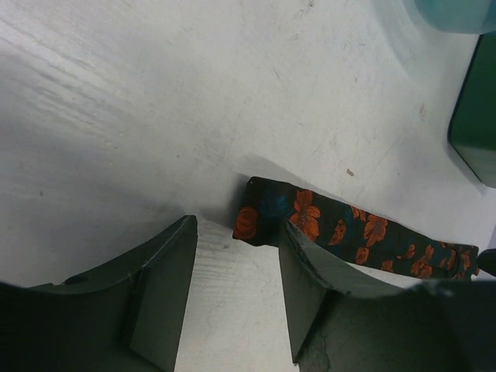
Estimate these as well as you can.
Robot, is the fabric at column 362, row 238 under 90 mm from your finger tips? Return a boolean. false
